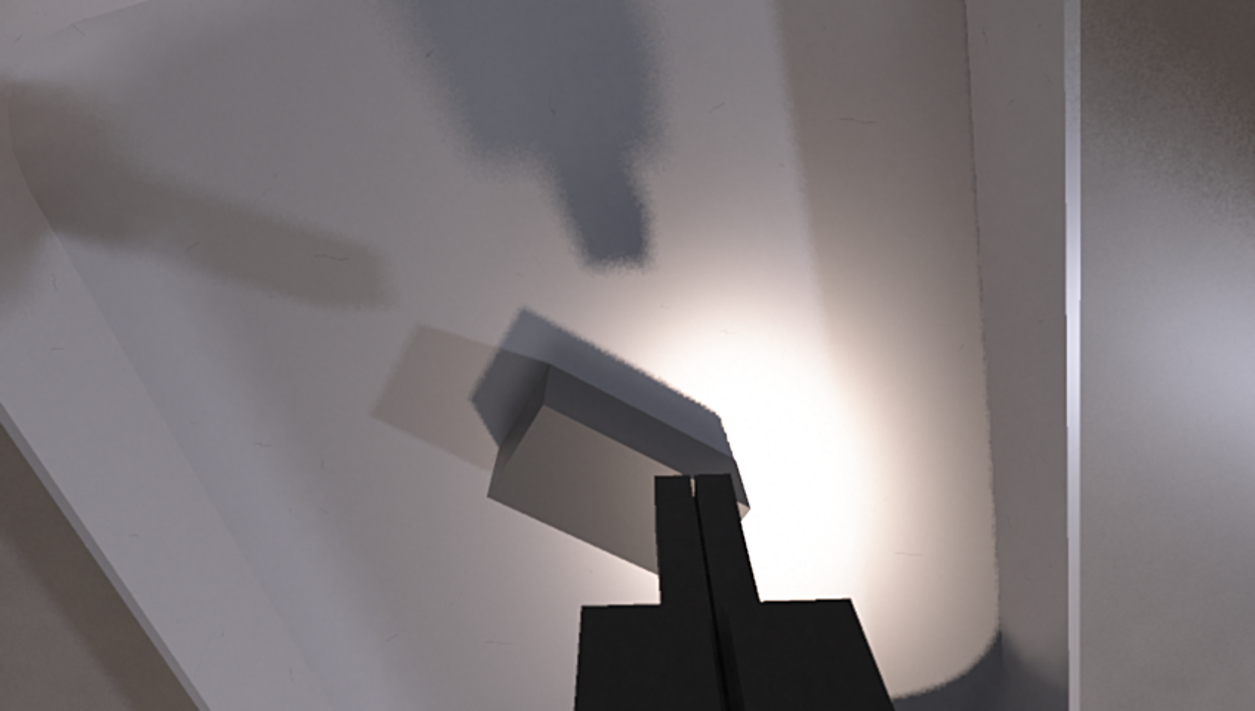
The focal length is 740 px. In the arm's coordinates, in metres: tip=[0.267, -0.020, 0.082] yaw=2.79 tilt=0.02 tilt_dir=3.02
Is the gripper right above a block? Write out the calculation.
Block: pixel (597, 467)
Where the gripper would land: (670, 381)
Gap right in the picture ≈ -0.018 m
Gap up in the picture ≈ -0.010 m
Picture right, in the arm's axes = (cos(yaw), sin(yaw)) = (cos(2.79), sin(2.79)) = (-0.939, 0.344)
Picture up, in the arm's axes = (-sin(yaw), cos(yaw)) = (-0.344, -0.939)
Move = gap right × picture right + gap up × picture up = -0.018 × (-0.939, 0.344) + (-0.010) × (-0.344, -0.939) = (0.020, 0.003) m
New position = tip + move = (0.267, -0.020) + (0.020, 0.003) = (0.287, -0.017) m
Distance to move = √(0.020² + 0.003²) = 0.02022 m
Lined up (within 0.02 m)? 0.02022 ≥ 0.02, so no
